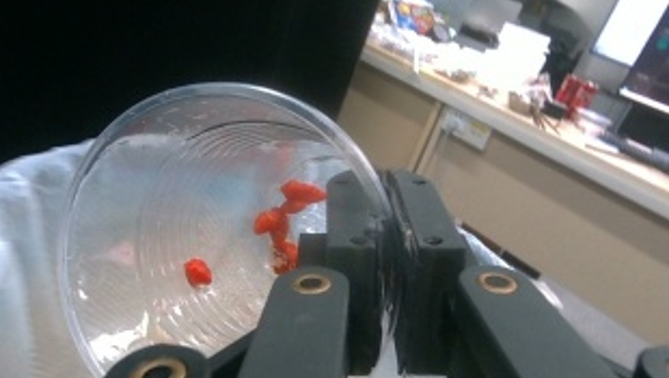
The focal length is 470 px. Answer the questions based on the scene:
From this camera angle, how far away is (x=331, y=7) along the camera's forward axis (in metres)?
1.281

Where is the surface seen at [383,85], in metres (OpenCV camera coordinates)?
(0.174, -0.373, 1.674)

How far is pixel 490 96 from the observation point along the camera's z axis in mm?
1500

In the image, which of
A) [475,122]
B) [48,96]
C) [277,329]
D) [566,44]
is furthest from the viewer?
[566,44]

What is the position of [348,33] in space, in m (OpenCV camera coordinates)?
(0.039, -0.433, 1.292)

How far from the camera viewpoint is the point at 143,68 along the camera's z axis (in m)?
1.224

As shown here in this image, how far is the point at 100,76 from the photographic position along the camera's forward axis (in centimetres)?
116.1

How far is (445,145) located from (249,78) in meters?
0.670

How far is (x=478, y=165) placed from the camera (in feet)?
4.911

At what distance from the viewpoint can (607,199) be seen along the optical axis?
129.0 cm

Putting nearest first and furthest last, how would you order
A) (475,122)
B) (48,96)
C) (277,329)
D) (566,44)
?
1. (277,329)
2. (48,96)
3. (475,122)
4. (566,44)

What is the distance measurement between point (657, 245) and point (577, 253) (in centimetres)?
19.8

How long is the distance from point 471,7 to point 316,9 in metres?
2.998

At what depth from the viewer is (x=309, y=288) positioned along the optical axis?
0.241ft

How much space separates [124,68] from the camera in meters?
1.189

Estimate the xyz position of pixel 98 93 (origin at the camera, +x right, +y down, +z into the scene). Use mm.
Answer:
(-601, -242, 1178)

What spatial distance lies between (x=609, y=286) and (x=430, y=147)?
2.175 ft

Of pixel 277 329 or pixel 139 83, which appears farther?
pixel 139 83

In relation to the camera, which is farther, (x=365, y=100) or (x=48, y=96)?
(x=365, y=100)

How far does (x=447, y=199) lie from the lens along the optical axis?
159.2cm

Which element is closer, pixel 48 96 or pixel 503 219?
pixel 48 96

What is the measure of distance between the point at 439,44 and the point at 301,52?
0.610 m

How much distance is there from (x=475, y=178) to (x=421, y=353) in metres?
1.502
